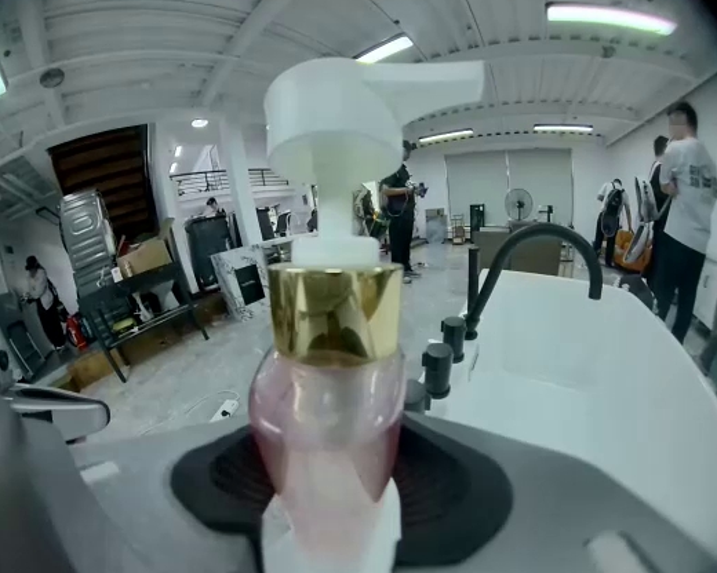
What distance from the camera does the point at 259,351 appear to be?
1544mm

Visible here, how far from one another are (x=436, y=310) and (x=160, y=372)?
2.666 meters

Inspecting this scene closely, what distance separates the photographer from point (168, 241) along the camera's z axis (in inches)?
74.12

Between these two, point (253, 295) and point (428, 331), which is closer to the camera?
point (428, 331)

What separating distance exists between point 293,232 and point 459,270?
8.471 feet

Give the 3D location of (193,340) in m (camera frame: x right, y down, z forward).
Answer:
(-1.831, 0.573, 1.865)

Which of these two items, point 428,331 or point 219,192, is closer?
point 428,331

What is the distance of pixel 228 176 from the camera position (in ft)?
7.817

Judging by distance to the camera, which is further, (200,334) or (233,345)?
(200,334)

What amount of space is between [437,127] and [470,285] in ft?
16.431

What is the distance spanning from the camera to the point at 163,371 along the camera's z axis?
136.5 cm

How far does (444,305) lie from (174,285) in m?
3.209

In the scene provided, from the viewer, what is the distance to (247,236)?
8.304 feet

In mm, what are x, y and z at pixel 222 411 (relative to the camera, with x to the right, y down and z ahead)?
(-752, 684, 894)

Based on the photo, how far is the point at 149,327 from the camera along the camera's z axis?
147.3 centimetres

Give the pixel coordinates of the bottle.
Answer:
(327,413)

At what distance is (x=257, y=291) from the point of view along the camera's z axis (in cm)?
229.1

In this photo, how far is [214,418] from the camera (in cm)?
86.7
